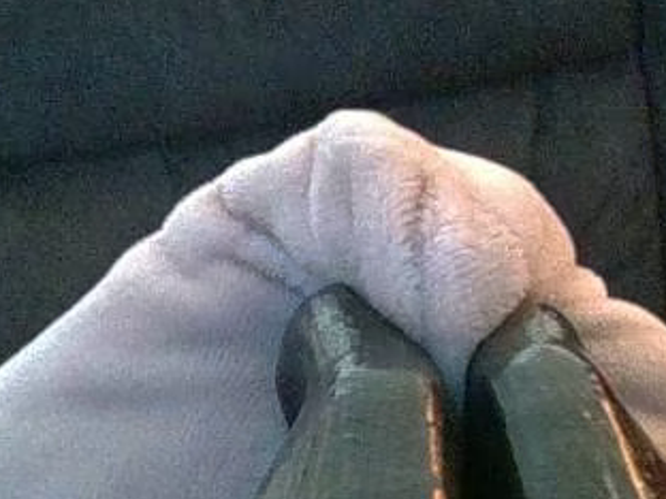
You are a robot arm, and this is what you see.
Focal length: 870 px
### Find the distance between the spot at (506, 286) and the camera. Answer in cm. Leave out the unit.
8.5

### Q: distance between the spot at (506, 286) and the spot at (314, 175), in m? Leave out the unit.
0.026

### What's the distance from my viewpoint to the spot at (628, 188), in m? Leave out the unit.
0.719

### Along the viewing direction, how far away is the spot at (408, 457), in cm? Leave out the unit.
6.3

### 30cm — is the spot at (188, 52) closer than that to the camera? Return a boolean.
False

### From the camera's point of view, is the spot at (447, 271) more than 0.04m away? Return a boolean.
True

